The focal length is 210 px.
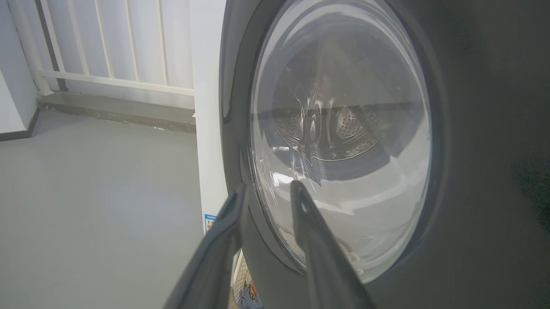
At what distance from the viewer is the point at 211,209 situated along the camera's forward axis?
547 millimetres

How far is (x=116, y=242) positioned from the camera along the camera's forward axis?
609 mm

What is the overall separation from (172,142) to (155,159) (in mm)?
164

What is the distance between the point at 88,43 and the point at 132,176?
88.6 centimetres

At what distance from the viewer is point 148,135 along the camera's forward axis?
120.2 cm

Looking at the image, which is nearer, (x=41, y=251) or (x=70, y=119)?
(x=41, y=251)

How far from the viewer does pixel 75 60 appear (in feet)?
3.93

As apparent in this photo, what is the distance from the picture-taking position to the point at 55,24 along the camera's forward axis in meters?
1.11

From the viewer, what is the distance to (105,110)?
1240mm

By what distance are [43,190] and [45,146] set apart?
0.40m

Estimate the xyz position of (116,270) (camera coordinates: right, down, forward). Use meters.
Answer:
(-0.407, 0.309, 0.536)

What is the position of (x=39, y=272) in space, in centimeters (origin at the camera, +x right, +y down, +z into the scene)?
(-59.0, 30.6, 50.0)

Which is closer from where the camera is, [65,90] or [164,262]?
[164,262]

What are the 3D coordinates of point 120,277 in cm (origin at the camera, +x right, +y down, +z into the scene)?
(-38.5, 31.9, 52.3)

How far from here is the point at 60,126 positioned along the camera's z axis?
1.18 meters

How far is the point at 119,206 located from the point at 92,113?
882 millimetres

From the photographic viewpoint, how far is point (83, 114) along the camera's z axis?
1281 millimetres

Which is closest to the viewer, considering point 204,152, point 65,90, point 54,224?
point 204,152

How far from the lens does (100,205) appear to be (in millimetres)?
721

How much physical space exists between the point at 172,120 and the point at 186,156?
27.2 centimetres

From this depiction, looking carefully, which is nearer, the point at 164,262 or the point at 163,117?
the point at 164,262

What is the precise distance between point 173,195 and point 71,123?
989 mm

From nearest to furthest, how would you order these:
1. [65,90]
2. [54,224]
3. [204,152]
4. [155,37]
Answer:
[204,152], [54,224], [155,37], [65,90]
